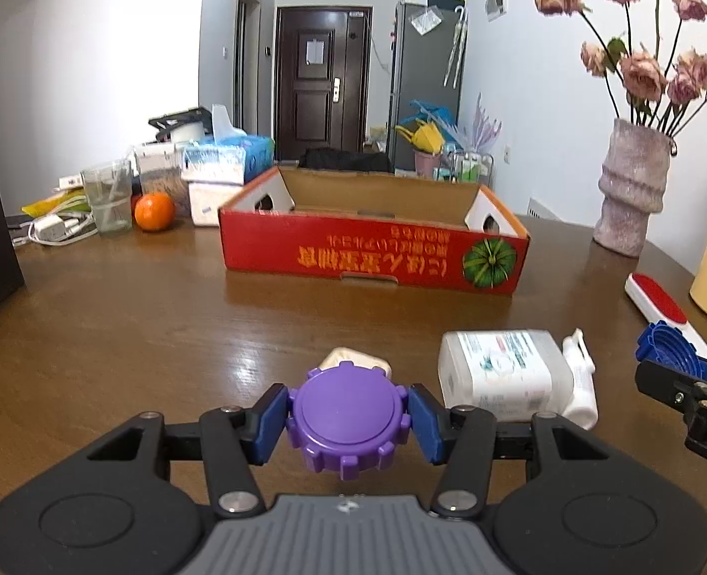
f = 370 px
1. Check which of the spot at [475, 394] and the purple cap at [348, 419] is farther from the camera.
spot at [475, 394]
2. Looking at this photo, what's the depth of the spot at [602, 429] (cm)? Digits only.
22.2
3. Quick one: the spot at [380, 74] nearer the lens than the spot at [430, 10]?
no
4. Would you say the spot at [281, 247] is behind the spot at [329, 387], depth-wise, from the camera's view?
yes
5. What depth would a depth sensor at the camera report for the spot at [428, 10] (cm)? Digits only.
235.8
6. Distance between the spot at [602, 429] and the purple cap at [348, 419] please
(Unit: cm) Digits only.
21.8
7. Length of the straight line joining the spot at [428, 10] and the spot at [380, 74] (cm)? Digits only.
184.5
